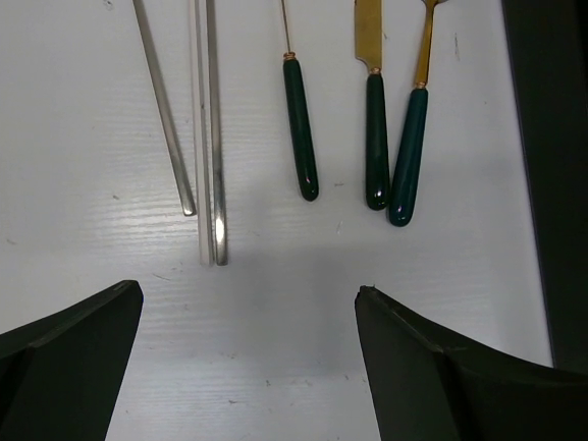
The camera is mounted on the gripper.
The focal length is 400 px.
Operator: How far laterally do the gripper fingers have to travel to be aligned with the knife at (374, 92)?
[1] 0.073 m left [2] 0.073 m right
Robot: 2
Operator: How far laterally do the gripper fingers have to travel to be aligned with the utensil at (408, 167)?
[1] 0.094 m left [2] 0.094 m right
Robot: 2
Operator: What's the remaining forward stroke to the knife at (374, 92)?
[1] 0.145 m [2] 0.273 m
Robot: 1
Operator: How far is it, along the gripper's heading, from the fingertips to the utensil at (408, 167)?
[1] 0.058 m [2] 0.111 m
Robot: 2
